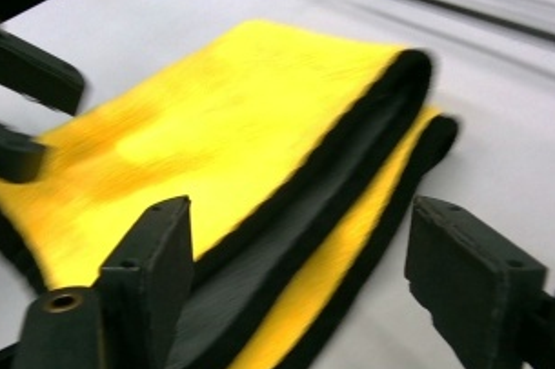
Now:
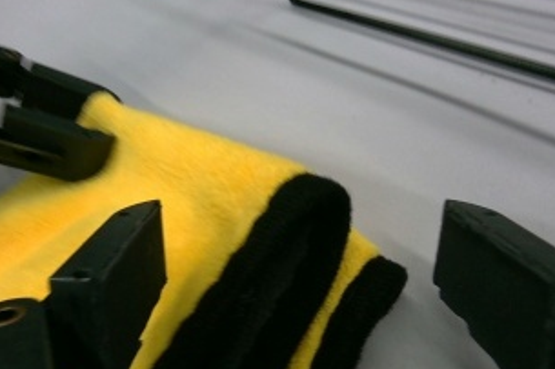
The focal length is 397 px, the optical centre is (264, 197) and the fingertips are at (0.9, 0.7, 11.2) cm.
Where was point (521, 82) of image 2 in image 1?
[540, 44]
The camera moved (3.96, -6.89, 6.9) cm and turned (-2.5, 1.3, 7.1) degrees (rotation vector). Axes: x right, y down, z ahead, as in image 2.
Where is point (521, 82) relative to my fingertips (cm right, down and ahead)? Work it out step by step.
Match in image 1: (540, 44)
Lens distortion: small
Corrected for the turn = (540, 44) rotated by (2.5, -1.3, -7.1) degrees = (510, -7)
Shift in y = -7 − 82 = -89 px
Pixels from centre = -7 − 197 = -204 px
Depth = (focal length × move down − pixels from centre × move ahead) ÷ shift = (397 × (-6.89) − (-204) × 6.9) ÷ (-89) = (-2735.33 − (-1407.6)) ÷ (-89) = -1327.73 ÷ (-89) = 14.9 cm
Right of the camera = (x − centre x) × depth ÷ focal length = (521 − 264) × 14.9 ÷ 397 = 9.6 cm
Down from the camera = (y − centre y) × depth ÷ focal length = (82 − 197) × 14.9 ÷ 397 = -4.3 cm
Offset = (right, down, depth) − fingertips = (9.6, -4.3, 14.9) − (0.9, 0.7, 11.2) = (8.7, -5.0, 3.7) cm
Between the fingers? no
